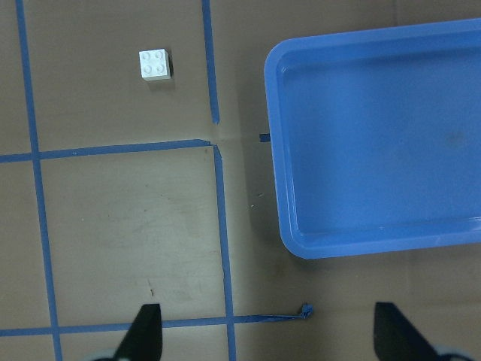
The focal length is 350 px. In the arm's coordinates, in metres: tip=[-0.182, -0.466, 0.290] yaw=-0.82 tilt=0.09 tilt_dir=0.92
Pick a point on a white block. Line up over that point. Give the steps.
White block: at (154, 60)
Going straight down, the gripper lands at: (257, 219)
Offset right in the image ≈ -0.122 m
Offset up in the image ≈ 0.202 m
Image right, in the arm's axes = (cos(yaw), sin(yaw)) = (cos(-0.82), sin(-0.82)) = (0.682, -0.731)
Image up, in the arm's axes = (-sin(yaw), cos(yaw)) = (0.731, 0.682)
Move = offset right × image right + offset up × image up = -0.122 × (0.682, -0.731) + 0.202 × (0.731, 0.682) = (0.064, 0.227) m
New position = tip + move = (-0.182, -0.466) + (0.064, 0.227) = (-0.118, -0.239) m
Distance to move = √(0.064² + 0.227²) = 0.236 m
Lined up already (within 0.02 m)? 0.236 ≥ 0.02, so no
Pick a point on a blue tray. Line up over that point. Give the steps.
Blue tray: at (374, 109)
Going straight down, the gripper lands at: (257, 219)
Offset right in the image ≈ 0.152 m
Offset up in the image ≈ 0.138 m
Image right, in the arm's axes = (cos(yaw), sin(yaw)) = (cos(-0.82), sin(-0.82)) = (0.682, -0.731)
Image up, in the arm's axes = (-sin(yaw), cos(yaw)) = (0.731, 0.682)
Move = offset right × image right + offset up × image up = 0.152 × (0.682, -0.731) + 0.138 × (0.731, 0.682) = (0.205, -0.017) m
New position = tip + move = (-0.182, -0.466) + (0.205, -0.017) = (0.023, -0.483) m
Distance to move = √(0.205² + (-0.017)²) = 0.206 m
Lined up already (within 0.02 m)? 0.206 ≥ 0.02, so no
